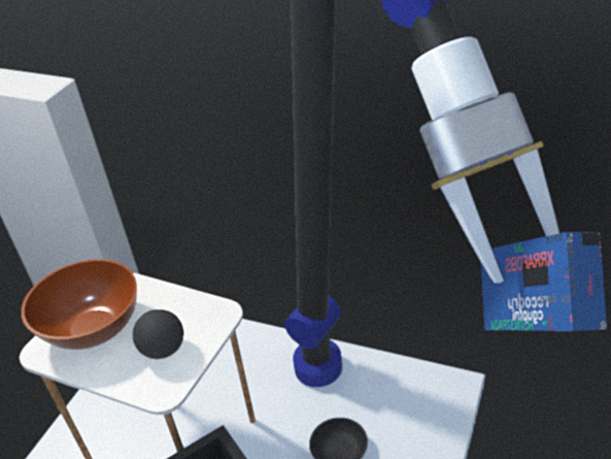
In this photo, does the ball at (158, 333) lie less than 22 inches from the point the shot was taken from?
Nope.
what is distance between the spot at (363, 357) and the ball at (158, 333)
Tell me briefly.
Roughly 15.8 inches.
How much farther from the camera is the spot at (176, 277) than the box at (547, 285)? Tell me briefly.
Close to 67.3 inches.
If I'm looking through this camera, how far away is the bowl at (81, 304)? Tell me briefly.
Its depth is about 34.6 inches.
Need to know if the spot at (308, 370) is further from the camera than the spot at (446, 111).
Yep.
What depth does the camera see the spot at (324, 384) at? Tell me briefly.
Somewhere near 40.5 inches.
